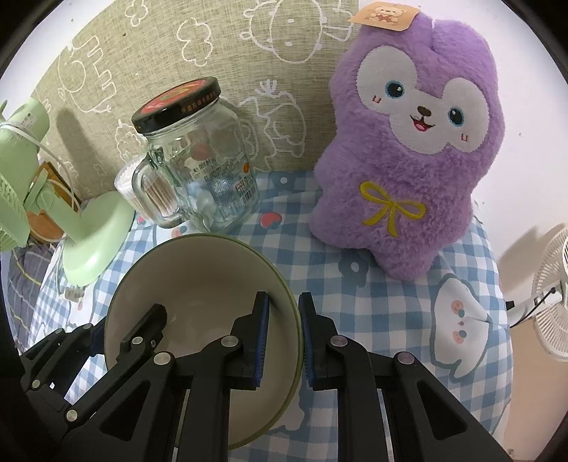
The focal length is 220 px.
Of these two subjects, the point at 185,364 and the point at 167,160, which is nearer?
the point at 185,364

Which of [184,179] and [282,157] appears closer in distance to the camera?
[184,179]

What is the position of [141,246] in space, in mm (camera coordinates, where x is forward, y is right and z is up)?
(223, -168, -2)

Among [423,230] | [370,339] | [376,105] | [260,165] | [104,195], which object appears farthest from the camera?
[104,195]

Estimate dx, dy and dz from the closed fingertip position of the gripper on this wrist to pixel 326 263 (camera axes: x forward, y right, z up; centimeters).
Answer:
(5.5, 3.7, 2.0)

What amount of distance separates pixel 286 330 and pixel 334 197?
0.316ft

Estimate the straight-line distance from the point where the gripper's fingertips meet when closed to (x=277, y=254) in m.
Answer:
0.07

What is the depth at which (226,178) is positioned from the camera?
6.65 inches

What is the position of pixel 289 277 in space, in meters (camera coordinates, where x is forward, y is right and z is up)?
(0.183, 0.005, -0.028)

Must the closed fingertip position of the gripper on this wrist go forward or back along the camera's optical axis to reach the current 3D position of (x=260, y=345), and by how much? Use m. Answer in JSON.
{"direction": "back", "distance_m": 0.051}

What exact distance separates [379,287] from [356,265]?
0.091 feet

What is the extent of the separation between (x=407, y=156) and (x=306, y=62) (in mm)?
125

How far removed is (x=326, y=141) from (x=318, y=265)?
129 millimetres

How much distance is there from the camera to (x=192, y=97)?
0.11 m

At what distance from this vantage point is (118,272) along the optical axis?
8.19 inches

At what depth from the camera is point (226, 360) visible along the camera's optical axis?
70mm

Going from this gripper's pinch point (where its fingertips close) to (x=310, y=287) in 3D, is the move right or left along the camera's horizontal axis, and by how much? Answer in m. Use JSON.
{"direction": "right", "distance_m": 0.022}

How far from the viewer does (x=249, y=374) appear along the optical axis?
65 millimetres

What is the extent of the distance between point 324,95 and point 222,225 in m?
0.16

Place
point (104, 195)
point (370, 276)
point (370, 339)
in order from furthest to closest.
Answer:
point (104, 195)
point (370, 276)
point (370, 339)

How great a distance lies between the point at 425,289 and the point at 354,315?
0.230 ft

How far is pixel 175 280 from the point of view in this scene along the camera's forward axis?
145 mm

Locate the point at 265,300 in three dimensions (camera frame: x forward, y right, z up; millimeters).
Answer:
(110, -9, -29)

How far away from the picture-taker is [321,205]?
0.572 feet

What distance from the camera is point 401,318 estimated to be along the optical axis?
0.15m

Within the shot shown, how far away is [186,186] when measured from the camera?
0.16m

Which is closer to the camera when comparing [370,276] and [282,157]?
[370,276]
